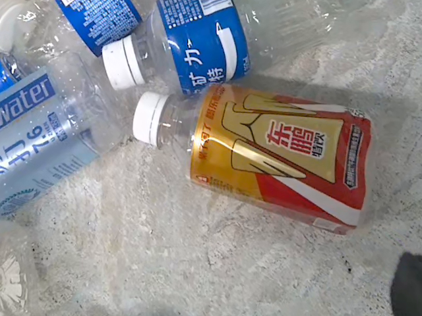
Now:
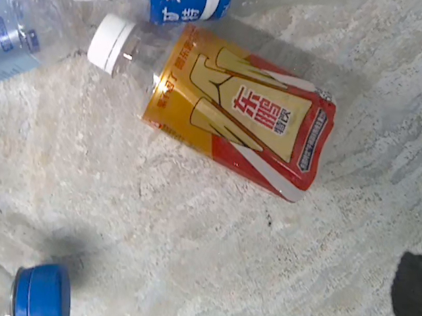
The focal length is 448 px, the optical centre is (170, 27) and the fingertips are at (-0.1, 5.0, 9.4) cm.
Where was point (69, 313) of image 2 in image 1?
out of view
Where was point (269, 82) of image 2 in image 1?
[297, 112]
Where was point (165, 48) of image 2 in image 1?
[197, 106]
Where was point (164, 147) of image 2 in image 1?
[224, 211]
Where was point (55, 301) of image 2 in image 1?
out of view
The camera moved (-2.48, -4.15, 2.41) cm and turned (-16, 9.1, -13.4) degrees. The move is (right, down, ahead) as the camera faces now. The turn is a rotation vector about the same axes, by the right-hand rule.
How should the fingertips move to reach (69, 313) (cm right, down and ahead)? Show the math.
Match in image 1: out of view, so can't triangulate
Depth by eye ≈ 22.5 cm
Right of the camera ≈ -5.1 cm
Down from the camera ≈ 13.5 cm
From the fingertips = (right, down, depth) − fingertips = (-5.1, 13.5, 22.5) − (-0.1, 5.0, 9.4) = (-5.0, 8.5, 13.1) cm
Would the fingertips close on that exact spot? no
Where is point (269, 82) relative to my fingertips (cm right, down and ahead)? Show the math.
Match in image 1: (297, 112)
Lens distortion: small
Corrected for the turn = (297, 112) rotated by (16, -9.1, 13.4) degrees = (214, 4)
Parallax in y = 4 − 82 = -78 px
Pixels from centre = 4 − 27 = -23 px
Depth = (focal length × move down − pixels from centre × move ahead) ÷ parallax = (448 × (-4.15) − (-23) × 2.41) ÷ (-78) = (-1859.2 − (-55.43)) ÷ (-78) = -1803.77 ÷ (-78) = 23.1 cm
Right of the camera = (x − centre x) × depth ÷ focal length = (269 − 170) × 23.1 ÷ 448 = 5.1 cm
Down from the camera = (y − centre y) × depth ÷ focal length = (82 − 27) × 23.1 ÷ 448 = 2.8 cm
From the fingertips = (right, down, depth) − fingertips = (5.1, 2.8, 23.1) − (-0.1, 5.0, 9.4) = (5.2, -2.2, 13.7) cm
Would the fingertips close on that exact spot? no
